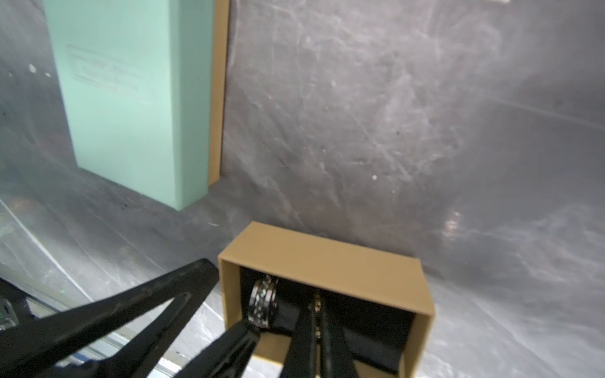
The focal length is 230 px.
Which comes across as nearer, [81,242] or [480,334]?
[480,334]

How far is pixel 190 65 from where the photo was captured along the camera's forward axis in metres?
0.073

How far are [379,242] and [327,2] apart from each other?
0.085m

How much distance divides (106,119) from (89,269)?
0.529 ft

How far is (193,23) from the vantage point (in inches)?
2.72

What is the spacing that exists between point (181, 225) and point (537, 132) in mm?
160

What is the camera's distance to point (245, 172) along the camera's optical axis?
0.350 feet

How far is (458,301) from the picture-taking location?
96mm

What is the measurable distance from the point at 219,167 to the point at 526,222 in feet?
0.403

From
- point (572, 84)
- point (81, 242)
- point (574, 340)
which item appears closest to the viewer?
point (572, 84)

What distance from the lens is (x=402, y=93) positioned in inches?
2.96

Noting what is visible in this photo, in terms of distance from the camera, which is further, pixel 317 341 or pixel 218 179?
pixel 218 179

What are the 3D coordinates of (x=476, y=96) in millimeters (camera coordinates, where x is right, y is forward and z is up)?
(55, 69, 27)

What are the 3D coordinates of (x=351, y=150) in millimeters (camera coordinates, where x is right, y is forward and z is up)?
(19, 87, 14)

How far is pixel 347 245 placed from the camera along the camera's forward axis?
0.327ft

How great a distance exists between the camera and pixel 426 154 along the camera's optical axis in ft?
0.261

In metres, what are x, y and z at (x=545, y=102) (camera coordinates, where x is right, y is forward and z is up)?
(0.072, 0.064, 0.024)

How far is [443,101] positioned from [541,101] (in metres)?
0.026

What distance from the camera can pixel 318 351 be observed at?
0.307 ft

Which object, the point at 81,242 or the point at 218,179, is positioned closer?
the point at 218,179

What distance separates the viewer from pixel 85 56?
76 mm

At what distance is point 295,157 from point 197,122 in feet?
0.127

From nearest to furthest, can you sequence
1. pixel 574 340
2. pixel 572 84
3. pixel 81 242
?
pixel 572 84
pixel 574 340
pixel 81 242
